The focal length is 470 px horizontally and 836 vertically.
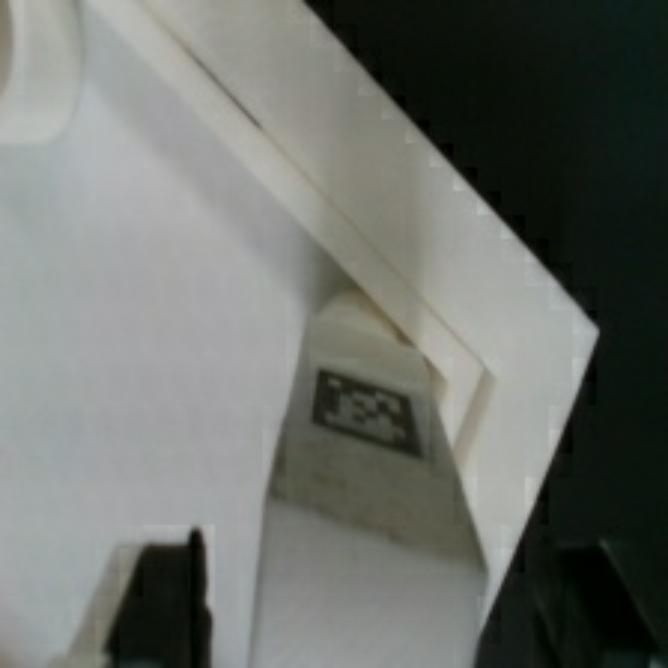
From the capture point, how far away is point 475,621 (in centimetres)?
6.8

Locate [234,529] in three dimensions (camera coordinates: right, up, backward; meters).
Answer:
(-0.037, -0.039, -0.164)

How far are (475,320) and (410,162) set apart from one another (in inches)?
1.18

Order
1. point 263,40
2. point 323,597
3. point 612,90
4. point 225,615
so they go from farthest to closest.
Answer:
point 225,615, point 612,90, point 263,40, point 323,597

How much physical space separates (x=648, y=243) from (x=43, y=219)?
19.4 cm

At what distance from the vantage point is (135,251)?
15.3 cm

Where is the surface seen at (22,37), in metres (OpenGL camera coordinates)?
(-0.077, 0.040, -0.115)

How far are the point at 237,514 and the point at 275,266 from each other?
5.1 centimetres

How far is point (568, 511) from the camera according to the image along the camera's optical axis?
162mm

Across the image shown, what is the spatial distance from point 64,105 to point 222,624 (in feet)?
0.355

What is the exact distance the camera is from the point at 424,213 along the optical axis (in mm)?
124

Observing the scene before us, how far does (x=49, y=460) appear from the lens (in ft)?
0.529

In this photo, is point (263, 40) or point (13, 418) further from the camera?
point (13, 418)

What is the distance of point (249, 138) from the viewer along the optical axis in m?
0.123

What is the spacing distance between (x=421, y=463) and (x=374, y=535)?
0.014m

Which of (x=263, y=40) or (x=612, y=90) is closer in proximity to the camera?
(x=263, y=40)

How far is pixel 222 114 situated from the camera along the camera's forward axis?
0.401ft

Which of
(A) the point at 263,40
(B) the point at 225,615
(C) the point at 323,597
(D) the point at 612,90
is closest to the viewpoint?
(C) the point at 323,597

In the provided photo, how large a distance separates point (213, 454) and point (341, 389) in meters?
0.088

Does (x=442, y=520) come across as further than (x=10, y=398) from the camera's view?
No

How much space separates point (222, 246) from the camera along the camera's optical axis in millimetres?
153

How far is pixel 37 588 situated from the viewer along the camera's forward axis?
167mm

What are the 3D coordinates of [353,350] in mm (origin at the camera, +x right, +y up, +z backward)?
(4, -3, -114)
